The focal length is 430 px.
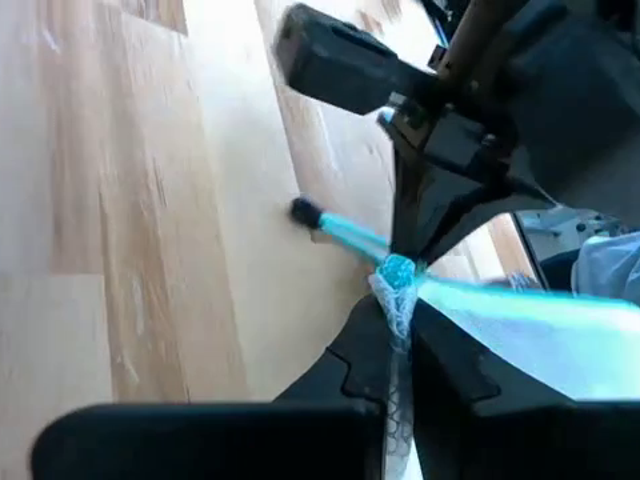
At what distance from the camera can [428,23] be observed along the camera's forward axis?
433 mm

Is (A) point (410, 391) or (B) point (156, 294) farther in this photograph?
(B) point (156, 294)

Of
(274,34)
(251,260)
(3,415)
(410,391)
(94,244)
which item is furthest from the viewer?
(274,34)

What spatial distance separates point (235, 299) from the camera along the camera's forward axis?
171mm

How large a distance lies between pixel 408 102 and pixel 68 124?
0.409 feet

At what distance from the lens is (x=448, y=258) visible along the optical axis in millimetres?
273

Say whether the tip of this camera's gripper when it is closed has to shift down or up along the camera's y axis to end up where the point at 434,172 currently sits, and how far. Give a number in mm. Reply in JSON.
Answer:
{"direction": "up", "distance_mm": 50}

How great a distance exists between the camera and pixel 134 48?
19.2cm

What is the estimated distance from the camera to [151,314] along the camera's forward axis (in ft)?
0.491

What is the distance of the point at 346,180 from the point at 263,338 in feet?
0.353

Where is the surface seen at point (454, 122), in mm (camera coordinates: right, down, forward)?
(55, -48, 172)

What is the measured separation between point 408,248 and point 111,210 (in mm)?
136

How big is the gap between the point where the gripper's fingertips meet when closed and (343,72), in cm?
9.0

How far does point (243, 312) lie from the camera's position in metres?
0.170

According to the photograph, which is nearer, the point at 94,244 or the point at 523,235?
the point at 94,244

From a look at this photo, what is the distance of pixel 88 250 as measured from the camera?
0.481ft

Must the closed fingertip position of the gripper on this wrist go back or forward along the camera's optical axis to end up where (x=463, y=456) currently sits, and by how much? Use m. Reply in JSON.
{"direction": "back", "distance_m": 0.049}

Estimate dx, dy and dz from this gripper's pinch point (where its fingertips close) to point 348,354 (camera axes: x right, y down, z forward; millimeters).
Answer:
(-15, -1, -36)

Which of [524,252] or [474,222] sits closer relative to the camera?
[474,222]

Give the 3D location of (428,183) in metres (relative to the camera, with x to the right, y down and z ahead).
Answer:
(0.049, -0.025, 0.191)

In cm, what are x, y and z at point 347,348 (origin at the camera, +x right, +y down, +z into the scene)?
(0.5, 1.9, 7.5)

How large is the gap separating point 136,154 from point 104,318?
2.57 inches

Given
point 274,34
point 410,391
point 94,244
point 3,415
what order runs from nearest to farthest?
point 410,391 → point 3,415 → point 94,244 → point 274,34

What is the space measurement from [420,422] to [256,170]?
15.0 centimetres

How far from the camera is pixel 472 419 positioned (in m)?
0.055

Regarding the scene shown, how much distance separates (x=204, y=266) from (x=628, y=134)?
0.151 meters

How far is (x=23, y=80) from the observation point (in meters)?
0.158
